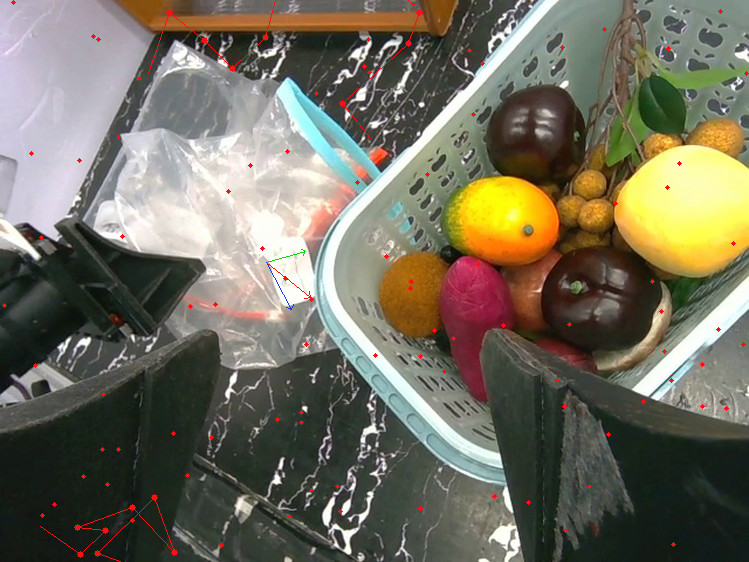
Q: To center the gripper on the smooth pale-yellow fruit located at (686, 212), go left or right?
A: right
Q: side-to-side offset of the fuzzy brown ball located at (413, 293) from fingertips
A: 36 millimeters to the right
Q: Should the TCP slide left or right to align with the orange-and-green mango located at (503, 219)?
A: right
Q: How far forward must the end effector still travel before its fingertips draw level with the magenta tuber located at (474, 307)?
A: 84 millimeters
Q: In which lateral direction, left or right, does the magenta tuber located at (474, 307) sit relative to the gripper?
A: right
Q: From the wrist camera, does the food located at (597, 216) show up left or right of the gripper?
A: right
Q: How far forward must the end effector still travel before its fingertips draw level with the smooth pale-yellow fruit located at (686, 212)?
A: 81 millimeters
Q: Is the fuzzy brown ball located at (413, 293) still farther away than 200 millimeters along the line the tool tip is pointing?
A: no
